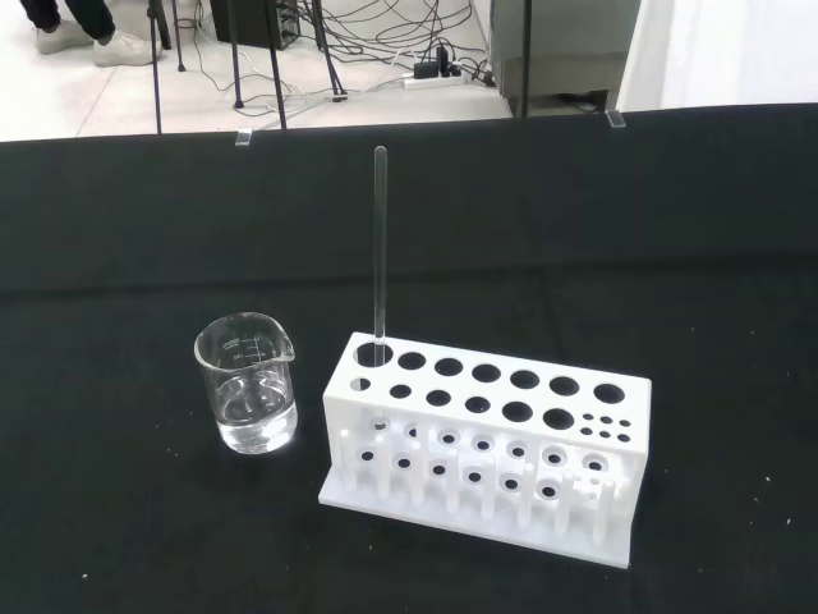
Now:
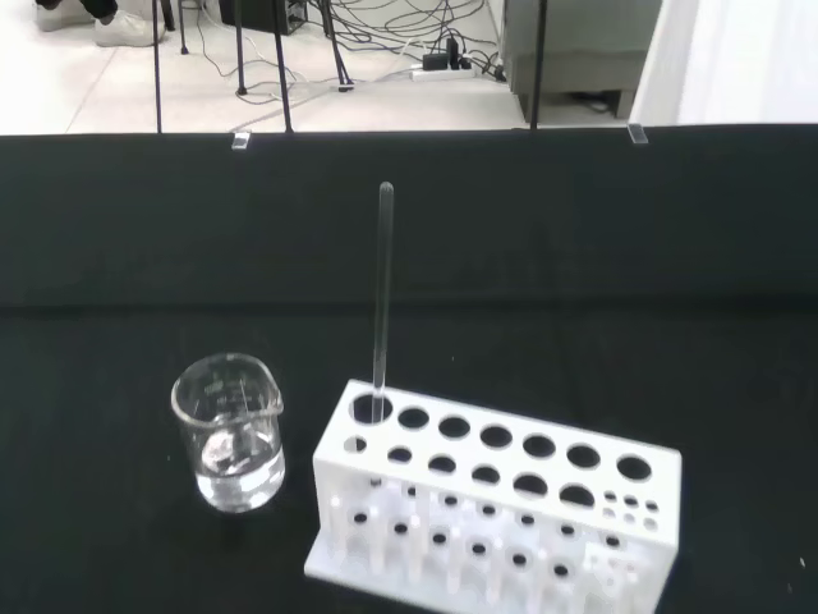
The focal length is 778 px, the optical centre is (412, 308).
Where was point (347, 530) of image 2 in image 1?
[355, 466]
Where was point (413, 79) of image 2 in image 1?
[405, 88]
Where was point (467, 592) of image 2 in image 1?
[464, 511]
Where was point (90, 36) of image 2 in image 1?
[89, 57]
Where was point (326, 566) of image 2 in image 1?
[338, 495]
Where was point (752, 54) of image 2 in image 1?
[725, 45]
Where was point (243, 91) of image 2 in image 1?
[240, 104]
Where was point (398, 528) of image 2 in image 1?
[401, 463]
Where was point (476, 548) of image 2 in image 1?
[472, 476]
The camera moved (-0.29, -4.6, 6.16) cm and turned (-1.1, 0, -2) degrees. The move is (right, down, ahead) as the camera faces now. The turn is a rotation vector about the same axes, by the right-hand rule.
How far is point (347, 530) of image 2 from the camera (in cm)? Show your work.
Match in image 1: (355, 466)
Lens distortion: small
With the camera's turn undone = (355, 466) rotated by (1.1, 0, 2) degrees = (350, 448)
Disparity in y = 448 − 530 = -82 px
Pixels from centre = 448 − 308 = 140 px
Depth = (focal length × move down − pixels from centre × move ahead) ÷ disparity = (778 × (-4.6) − 140 × 6.16) ÷ (-82) = (-3578.8 − 862.4) ÷ (-82) = -4441.2 ÷ (-82) = 54.2 cm
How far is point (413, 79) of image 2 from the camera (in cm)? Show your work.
Match in image 1: (405, 88)
Lens distortion: small
With the camera's turn undone = (405, 88) rotated by (1.1, 0, 2) degrees = (413, 72)
Disparity in y = 72 − 79 = -7 px, too small to triangulate
Depth ≈ 279.4 cm
